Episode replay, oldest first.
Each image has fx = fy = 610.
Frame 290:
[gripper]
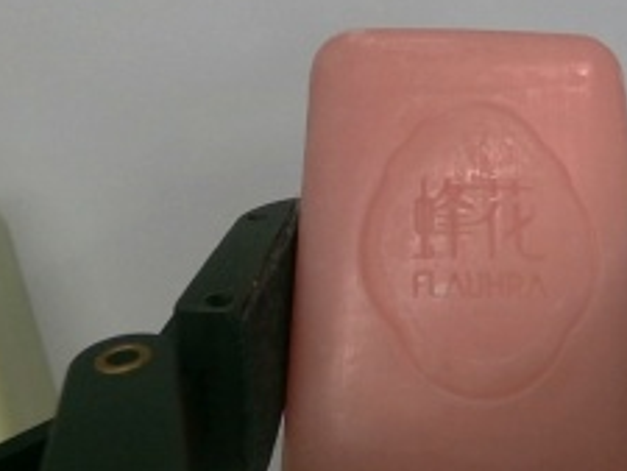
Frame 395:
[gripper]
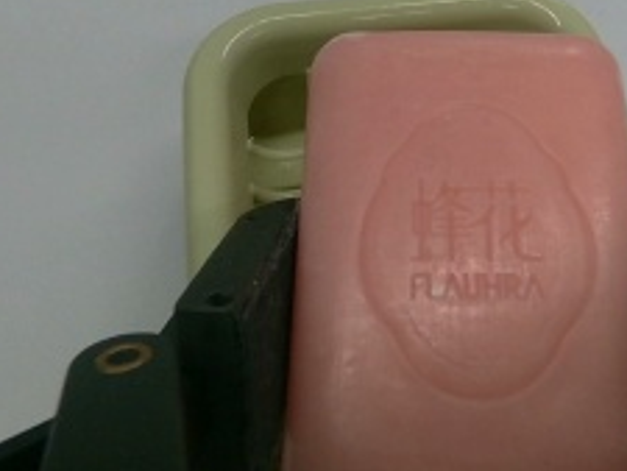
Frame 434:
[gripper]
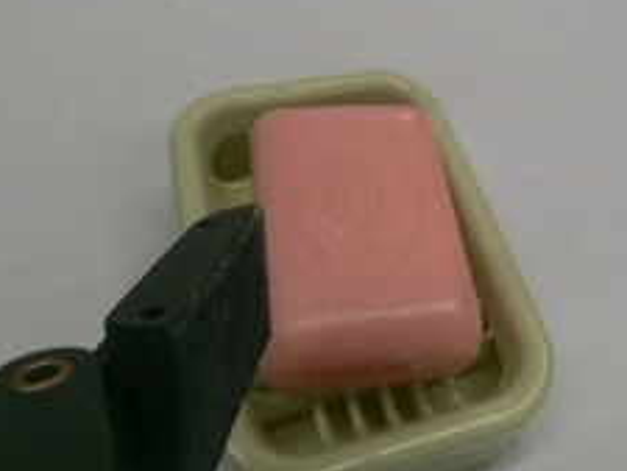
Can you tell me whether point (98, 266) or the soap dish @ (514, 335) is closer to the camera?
the soap dish @ (514, 335)
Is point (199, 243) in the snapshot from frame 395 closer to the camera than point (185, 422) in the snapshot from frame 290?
no
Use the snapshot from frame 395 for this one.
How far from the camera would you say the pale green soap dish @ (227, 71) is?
12.0 centimeters
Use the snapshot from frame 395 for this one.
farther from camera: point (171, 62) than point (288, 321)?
yes
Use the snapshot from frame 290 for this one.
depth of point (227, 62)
23.2 centimeters
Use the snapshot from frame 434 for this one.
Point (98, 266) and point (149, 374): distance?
13.5 centimeters
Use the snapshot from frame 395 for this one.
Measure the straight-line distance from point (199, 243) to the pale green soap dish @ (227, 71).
4.0 centimeters
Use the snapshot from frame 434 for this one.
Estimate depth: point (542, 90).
23.9 centimeters
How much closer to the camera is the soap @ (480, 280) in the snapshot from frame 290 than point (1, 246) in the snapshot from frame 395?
7.4 centimeters
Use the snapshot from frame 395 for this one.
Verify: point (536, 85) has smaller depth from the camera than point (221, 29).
yes
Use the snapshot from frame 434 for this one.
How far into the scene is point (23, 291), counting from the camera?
19.4 centimeters
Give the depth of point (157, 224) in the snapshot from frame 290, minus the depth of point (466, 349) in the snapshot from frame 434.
6.6 centimeters
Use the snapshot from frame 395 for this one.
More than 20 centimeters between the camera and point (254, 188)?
no
